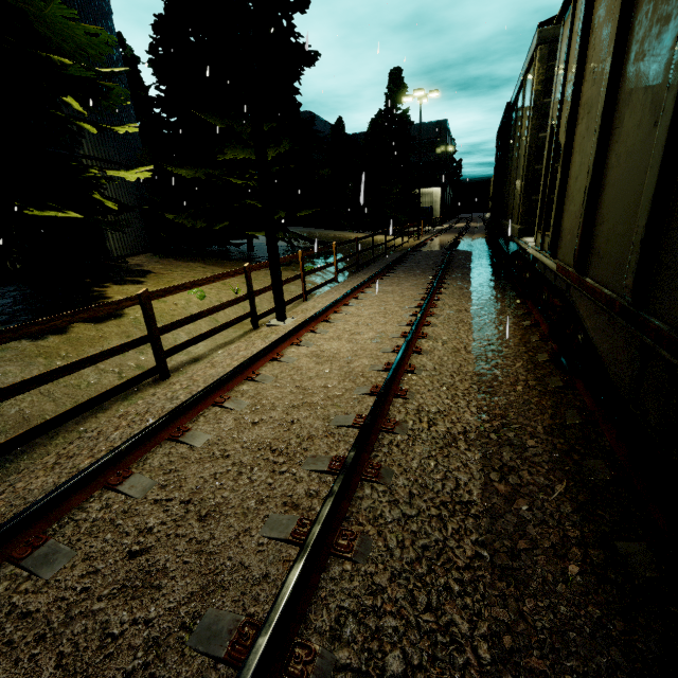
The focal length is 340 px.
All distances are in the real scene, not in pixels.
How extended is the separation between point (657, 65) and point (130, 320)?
24.9 feet

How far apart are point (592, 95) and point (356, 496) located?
13.4 feet

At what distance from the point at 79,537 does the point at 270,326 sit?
5.27m

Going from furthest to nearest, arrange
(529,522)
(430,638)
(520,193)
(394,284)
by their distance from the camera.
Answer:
1. (394,284)
2. (520,193)
3. (529,522)
4. (430,638)

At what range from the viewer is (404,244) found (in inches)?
976

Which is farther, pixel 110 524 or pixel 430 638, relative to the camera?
pixel 110 524

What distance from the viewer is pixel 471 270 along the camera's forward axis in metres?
12.6

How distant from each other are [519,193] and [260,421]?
21.4ft

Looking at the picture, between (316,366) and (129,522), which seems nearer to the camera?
(129,522)

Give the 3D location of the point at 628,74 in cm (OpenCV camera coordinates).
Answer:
(201, -184, 235)

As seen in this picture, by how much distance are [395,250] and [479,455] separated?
1941 cm

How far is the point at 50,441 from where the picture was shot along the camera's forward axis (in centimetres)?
385

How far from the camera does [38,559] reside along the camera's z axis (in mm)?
2287

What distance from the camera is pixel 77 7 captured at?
33.9 feet

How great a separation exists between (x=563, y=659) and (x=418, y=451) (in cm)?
161

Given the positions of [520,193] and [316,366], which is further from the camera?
[520,193]

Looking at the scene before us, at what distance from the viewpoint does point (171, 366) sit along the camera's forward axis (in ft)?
18.6

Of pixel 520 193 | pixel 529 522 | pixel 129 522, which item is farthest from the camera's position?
pixel 520 193

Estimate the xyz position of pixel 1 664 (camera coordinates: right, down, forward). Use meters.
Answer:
(-1.76, 1.70, 1.77)

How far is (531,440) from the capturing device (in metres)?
3.23

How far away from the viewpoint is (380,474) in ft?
9.29

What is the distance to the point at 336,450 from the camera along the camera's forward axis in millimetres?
3207

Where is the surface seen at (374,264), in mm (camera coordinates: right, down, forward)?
(1660, -3494, 15859)
